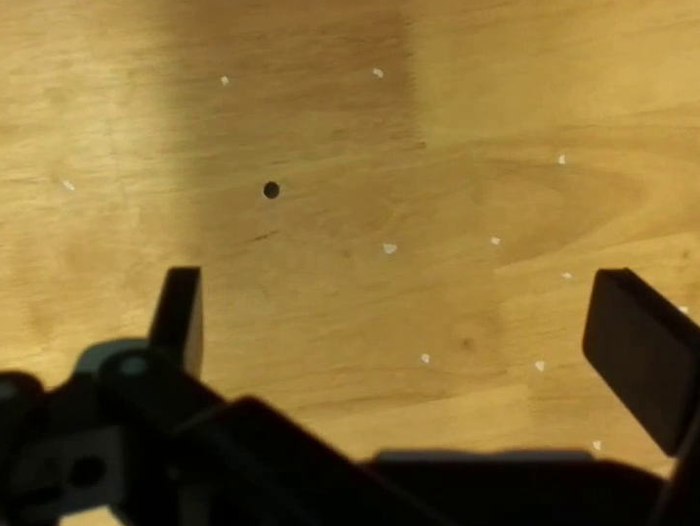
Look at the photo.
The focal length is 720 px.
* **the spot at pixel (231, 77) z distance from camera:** 37.1 cm
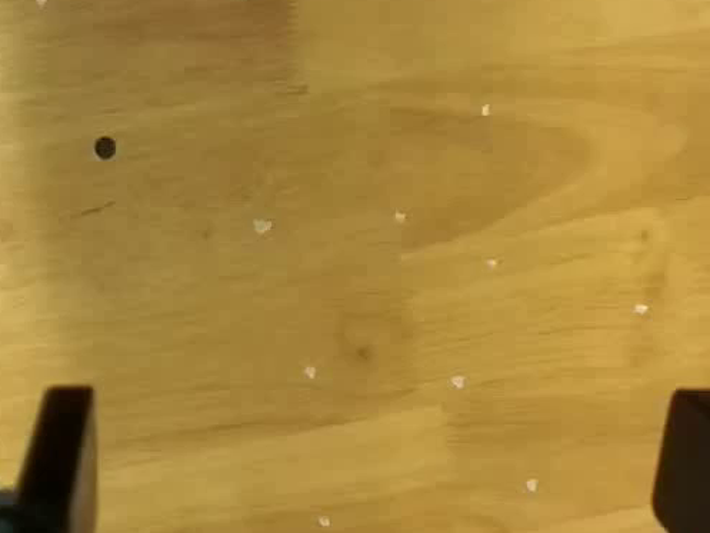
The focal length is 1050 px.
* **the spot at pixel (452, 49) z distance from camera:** 46.3 cm
